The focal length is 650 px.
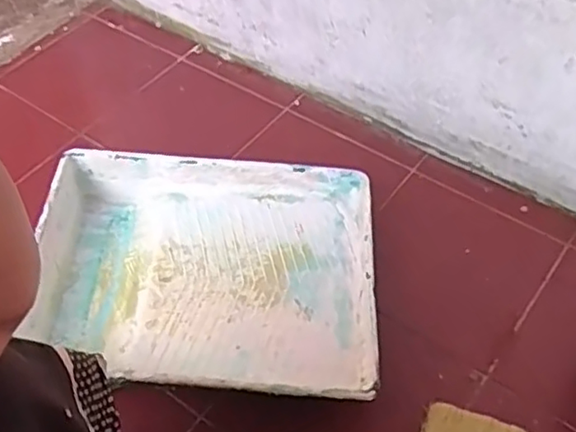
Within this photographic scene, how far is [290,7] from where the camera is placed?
2.752 ft

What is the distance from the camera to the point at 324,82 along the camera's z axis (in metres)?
0.880

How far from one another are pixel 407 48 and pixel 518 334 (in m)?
0.346

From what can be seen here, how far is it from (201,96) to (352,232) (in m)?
0.378

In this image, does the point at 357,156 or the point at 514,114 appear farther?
the point at 357,156

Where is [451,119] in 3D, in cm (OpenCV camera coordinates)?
(19.6, -11.6, 79.3)

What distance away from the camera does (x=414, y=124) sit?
2.761ft

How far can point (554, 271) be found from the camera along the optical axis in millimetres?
718

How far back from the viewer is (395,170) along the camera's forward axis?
810mm

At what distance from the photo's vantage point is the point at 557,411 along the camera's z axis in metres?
0.635

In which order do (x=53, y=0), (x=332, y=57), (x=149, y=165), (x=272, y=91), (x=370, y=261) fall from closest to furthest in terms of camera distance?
1. (x=370, y=261)
2. (x=149, y=165)
3. (x=332, y=57)
4. (x=272, y=91)
5. (x=53, y=0)

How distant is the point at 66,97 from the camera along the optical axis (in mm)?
1015

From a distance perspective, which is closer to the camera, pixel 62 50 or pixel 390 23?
pixel 390 23

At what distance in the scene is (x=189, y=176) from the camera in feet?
2.500

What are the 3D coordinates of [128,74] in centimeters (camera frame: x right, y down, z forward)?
(-23.8, -21.0, 97.2)

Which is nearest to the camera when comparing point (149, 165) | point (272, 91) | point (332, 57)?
point (149, 165)

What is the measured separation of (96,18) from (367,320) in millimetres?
662

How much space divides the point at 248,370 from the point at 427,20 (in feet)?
1.396

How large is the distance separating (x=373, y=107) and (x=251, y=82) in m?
0.200

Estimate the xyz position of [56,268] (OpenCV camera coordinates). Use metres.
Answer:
(-0.252, 0.057, 0.705)

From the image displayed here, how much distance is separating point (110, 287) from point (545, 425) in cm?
47.0

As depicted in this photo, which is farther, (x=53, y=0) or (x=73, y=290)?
(x=53, y=0)

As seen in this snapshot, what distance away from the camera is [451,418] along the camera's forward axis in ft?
1.990
